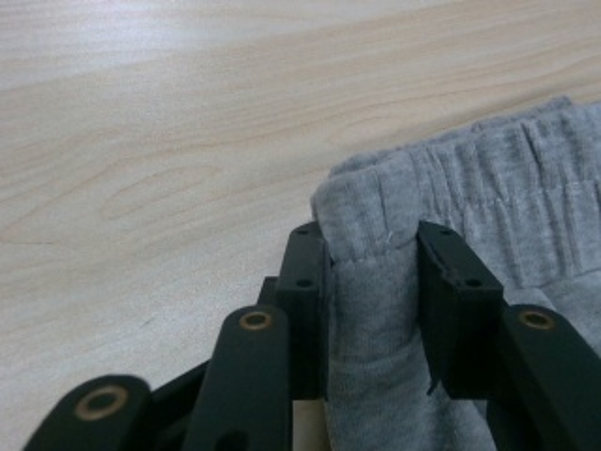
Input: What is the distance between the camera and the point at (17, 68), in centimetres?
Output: 14.0 cm
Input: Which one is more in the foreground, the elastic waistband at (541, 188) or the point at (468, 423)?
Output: the point at (468, 423)
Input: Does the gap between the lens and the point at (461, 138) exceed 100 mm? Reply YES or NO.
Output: YES
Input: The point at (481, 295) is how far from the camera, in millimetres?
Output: 70 mm
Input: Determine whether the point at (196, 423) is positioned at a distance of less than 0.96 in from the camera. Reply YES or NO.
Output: NO
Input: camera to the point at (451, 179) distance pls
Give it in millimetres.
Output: 132 mm
